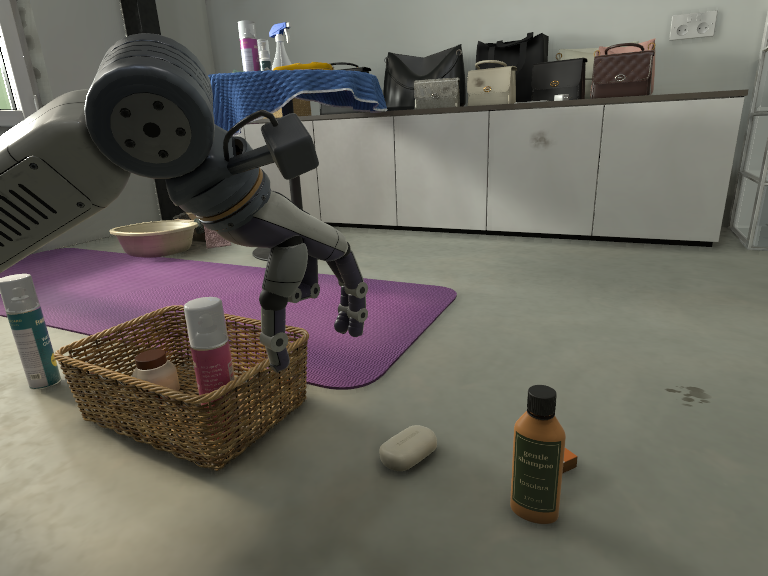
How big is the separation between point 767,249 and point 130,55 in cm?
196.3

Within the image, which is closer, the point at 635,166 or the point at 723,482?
the point at 723,482

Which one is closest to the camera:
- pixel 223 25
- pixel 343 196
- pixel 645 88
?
pixel 645 88

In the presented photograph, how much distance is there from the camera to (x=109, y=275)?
5.428 feet

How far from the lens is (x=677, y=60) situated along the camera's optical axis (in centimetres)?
187.9

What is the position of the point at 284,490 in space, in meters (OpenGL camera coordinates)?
(-0.131, -0.267, -0.635)

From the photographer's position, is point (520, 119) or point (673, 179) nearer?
point (673, 179)

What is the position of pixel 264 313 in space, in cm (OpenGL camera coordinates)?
(-9.4, -2.0, -38.0)

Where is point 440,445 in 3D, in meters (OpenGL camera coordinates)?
(0.083, -0.232, -0.710)

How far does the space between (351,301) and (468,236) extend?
1632 mm

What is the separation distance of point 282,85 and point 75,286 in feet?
3.015

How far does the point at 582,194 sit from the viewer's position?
5.832 feet

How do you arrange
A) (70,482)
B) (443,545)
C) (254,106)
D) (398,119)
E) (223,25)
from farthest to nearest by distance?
(223,25)
(398,119)
(254,106)
(70,482)
(443,545)

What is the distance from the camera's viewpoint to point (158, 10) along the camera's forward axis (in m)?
2.456

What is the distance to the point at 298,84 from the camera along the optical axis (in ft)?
4.645

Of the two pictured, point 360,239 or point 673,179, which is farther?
point 360,239

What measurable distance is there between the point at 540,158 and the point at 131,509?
1.681 metres

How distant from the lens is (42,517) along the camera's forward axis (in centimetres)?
60.7

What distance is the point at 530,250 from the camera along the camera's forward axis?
1.757m

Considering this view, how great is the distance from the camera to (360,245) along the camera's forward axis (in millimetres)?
1946

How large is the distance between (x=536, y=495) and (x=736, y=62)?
2015 millimetres

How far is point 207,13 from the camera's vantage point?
2.730m

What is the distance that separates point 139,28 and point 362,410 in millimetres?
2330
